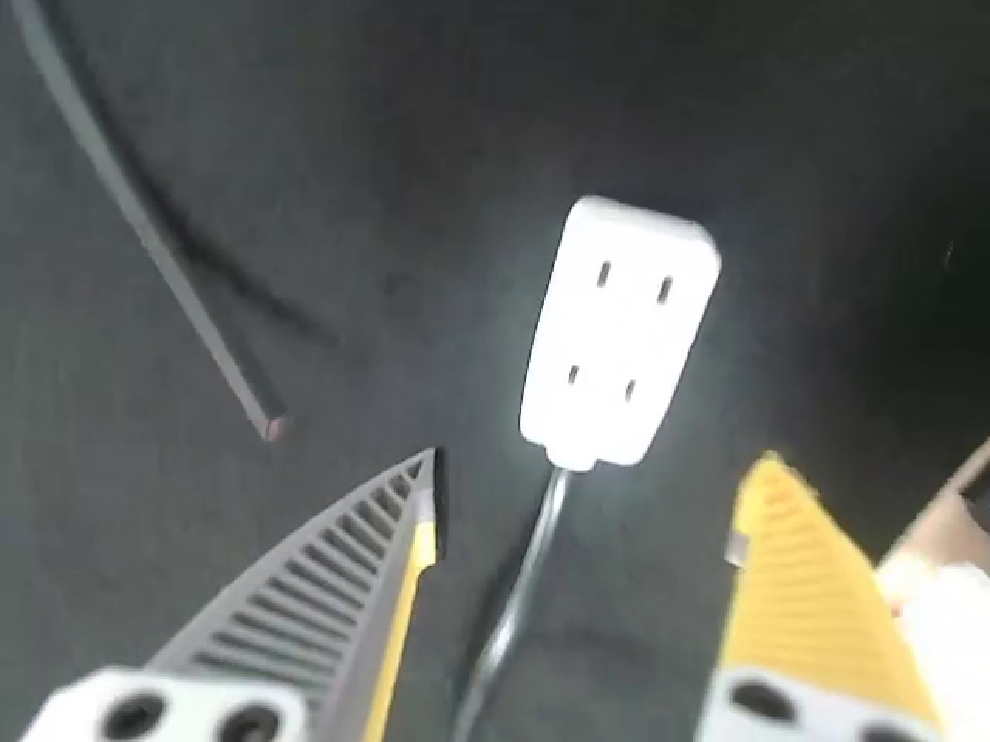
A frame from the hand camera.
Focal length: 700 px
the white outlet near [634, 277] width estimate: 32 mm
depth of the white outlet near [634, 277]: 142 mm
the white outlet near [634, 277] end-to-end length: 59 mm
